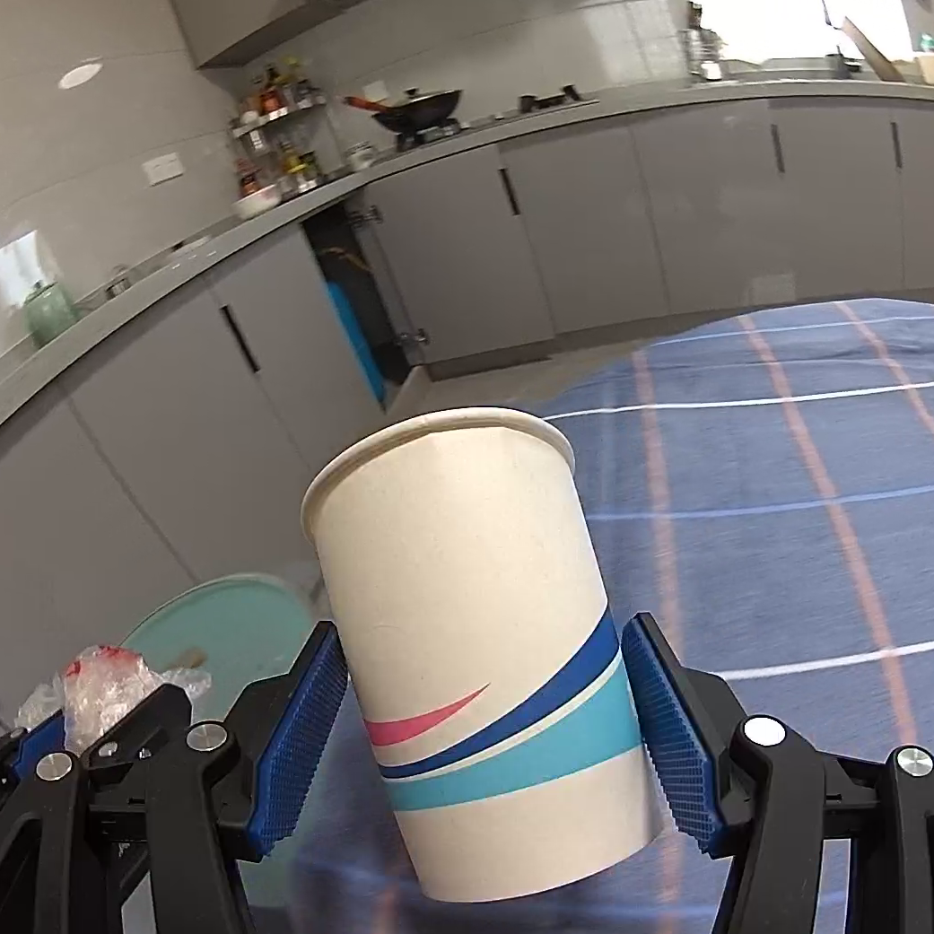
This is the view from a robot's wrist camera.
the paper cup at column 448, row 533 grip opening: 5.1 centimeters
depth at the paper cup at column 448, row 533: 9.9 centimeters
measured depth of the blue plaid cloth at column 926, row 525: 20.1 centimeters
